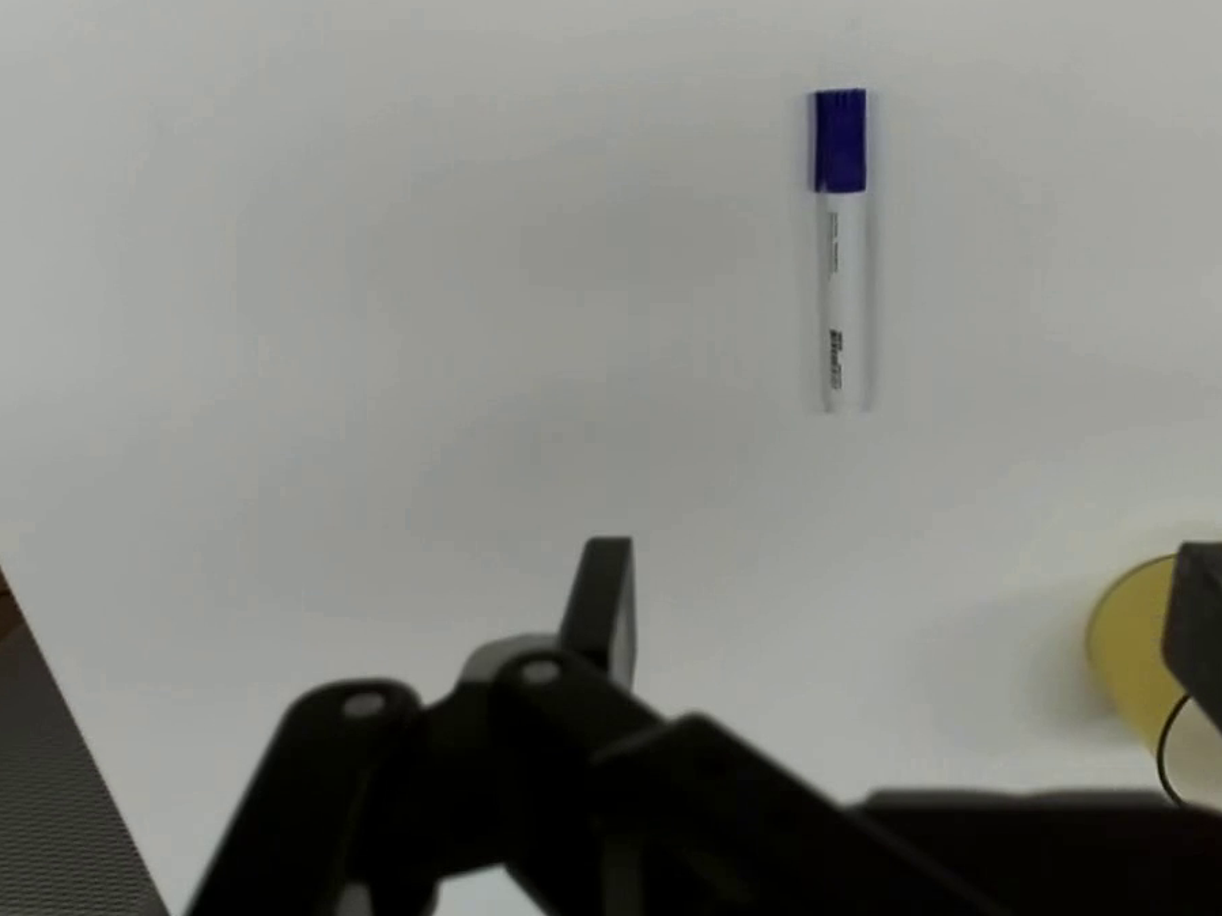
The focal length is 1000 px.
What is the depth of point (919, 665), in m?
0.49
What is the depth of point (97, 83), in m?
0.36
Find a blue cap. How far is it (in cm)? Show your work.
Position in the image: (839, 105)
Edge pixels: (840, 90), (840, 192)
Span in the image = 192 - 90 = 102 px
Actual span ≈ 3.7 cm
Distance from the camera = focal length · actual span / span in the image = 1000 · 3.7 / 102 = 36.3 cm
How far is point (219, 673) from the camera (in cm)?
46.0
